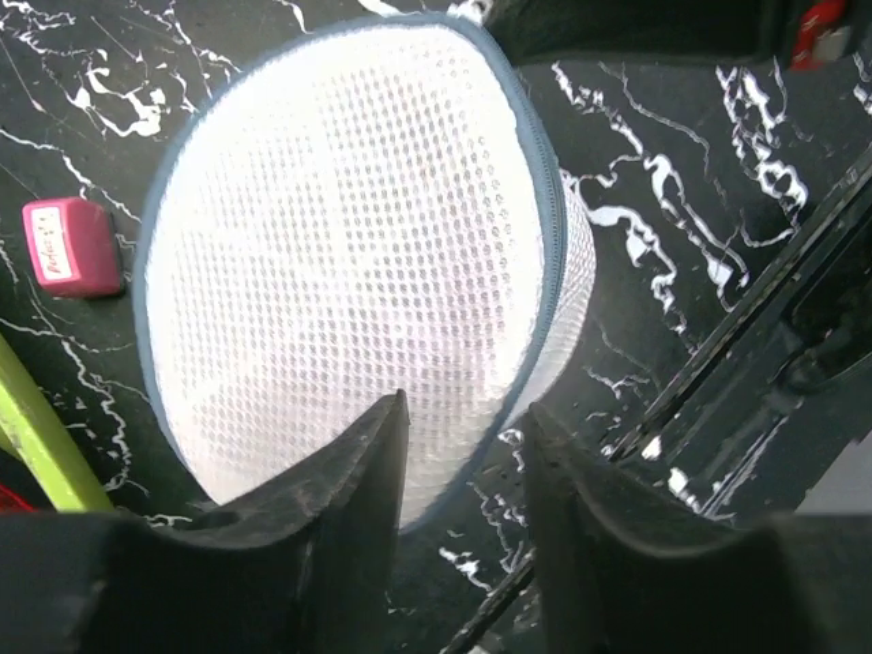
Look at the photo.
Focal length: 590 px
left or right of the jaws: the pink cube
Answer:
left
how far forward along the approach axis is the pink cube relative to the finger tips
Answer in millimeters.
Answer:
106
